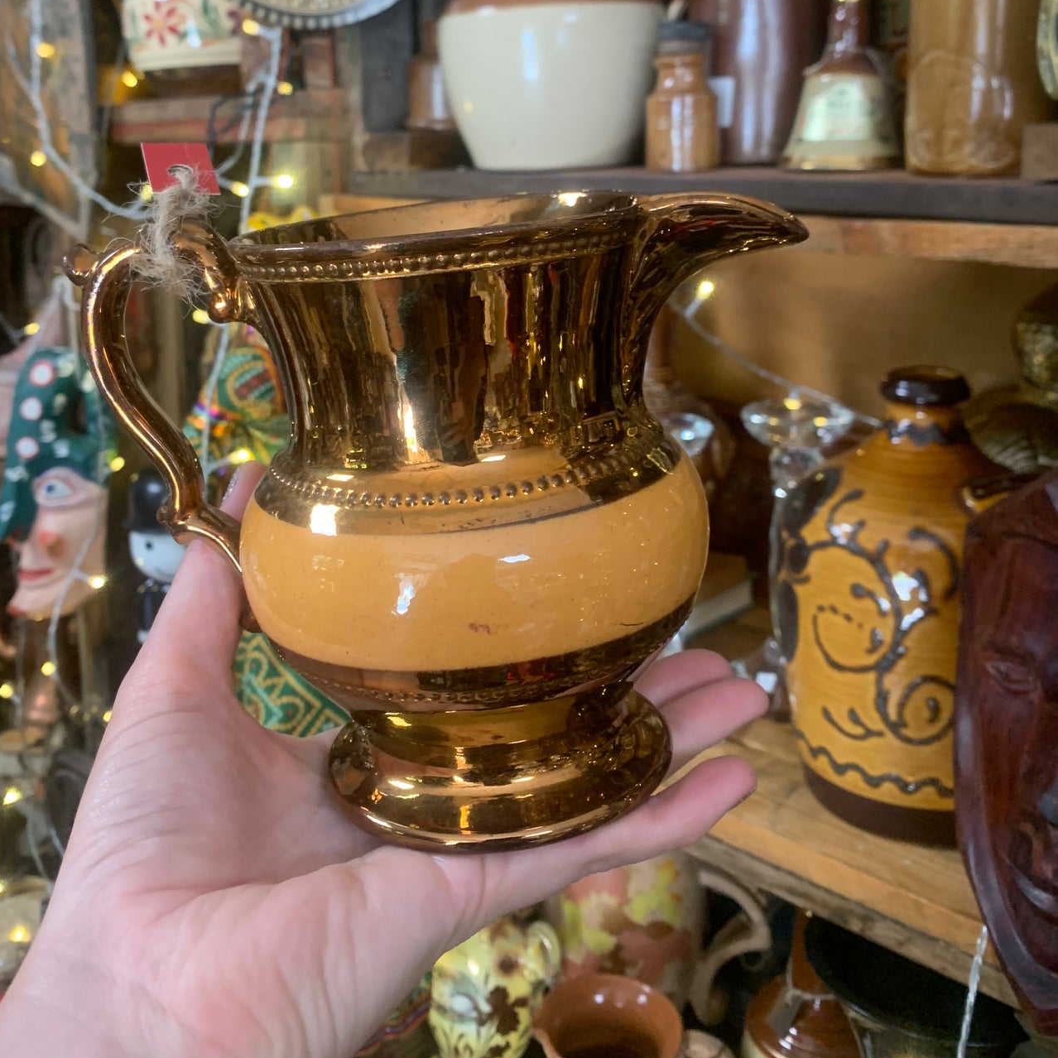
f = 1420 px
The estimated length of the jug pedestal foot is 2.9 inches.
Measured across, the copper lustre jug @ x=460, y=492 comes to 5.3 inches.
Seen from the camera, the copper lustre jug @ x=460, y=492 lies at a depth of 11.3 inches.
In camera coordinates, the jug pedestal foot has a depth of 12.1 inches.
